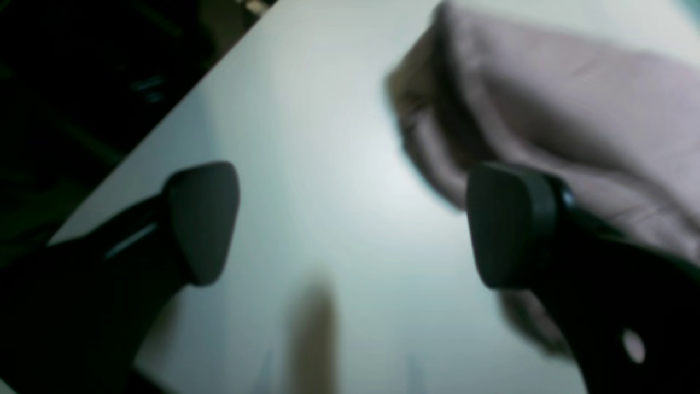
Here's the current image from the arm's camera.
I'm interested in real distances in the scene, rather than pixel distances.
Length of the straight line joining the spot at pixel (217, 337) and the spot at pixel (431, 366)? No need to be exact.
16 centimeters
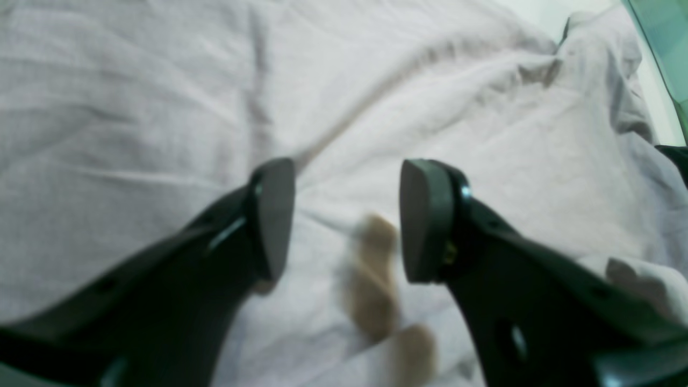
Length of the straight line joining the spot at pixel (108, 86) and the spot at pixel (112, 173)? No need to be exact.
3 centimeters
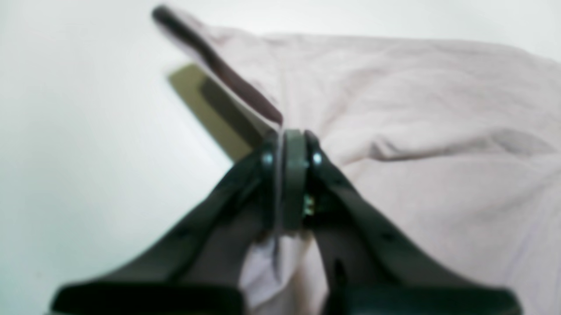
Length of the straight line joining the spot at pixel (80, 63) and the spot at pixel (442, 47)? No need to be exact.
27 centimeters
